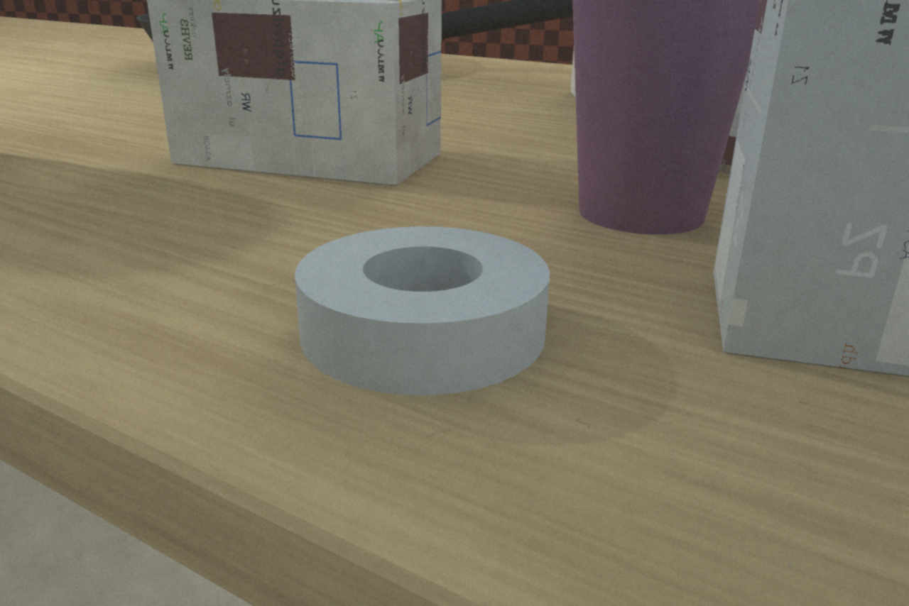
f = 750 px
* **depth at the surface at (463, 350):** 17.3 cm
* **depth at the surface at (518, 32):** 293.9 cm
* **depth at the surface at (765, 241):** 18.2 cm
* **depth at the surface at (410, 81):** 33.5 cm
